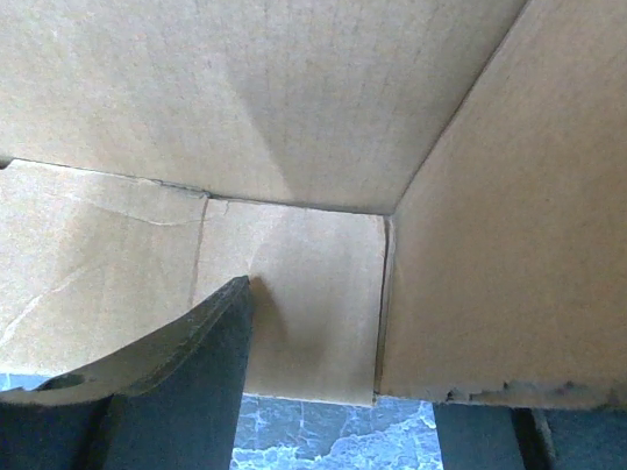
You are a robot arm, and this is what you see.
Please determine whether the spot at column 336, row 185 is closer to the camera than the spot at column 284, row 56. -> No
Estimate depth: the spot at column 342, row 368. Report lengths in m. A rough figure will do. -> 0.15m
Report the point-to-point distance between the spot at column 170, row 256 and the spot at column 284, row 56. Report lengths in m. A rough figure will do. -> 0.08m
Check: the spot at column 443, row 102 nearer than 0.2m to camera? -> Yes
